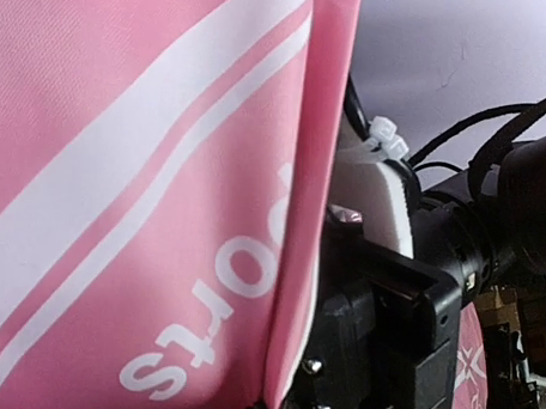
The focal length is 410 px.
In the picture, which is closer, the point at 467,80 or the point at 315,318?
the point at 315,318

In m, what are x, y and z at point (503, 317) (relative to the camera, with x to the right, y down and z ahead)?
(2.295, 1.121, 3.547)

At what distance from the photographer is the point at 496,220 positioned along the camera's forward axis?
0.157 m

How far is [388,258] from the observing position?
12.2 centimetres

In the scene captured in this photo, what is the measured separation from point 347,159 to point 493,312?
14.146ft

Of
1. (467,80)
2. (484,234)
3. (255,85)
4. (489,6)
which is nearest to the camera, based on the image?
(255,85)

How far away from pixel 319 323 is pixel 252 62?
69 millimetres

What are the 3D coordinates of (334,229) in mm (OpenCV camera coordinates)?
(21, 8, 139)

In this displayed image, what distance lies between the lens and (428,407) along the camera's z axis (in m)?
0.112

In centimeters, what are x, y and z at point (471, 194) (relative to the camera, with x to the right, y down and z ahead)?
(8.8, -0.4, 16.8)

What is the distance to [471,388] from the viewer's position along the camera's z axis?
1.956 feet

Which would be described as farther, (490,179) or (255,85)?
(490,179)

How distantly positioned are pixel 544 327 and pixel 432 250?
469.1 centimetres

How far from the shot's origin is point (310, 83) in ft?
0.318

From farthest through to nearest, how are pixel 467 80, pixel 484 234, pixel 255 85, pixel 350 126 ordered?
pixel 467 80 > pixel 484 234 > pixel 350 126 > pixel 255 85

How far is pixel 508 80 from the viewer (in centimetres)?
51.4

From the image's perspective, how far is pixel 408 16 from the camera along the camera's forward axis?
52.0 cm

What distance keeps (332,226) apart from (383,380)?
5.5 centimetres

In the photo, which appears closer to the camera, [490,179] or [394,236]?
[394,236]

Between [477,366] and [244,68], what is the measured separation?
2.502ft

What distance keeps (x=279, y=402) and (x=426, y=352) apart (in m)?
0.047

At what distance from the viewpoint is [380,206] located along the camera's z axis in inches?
4.93

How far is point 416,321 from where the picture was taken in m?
0.108
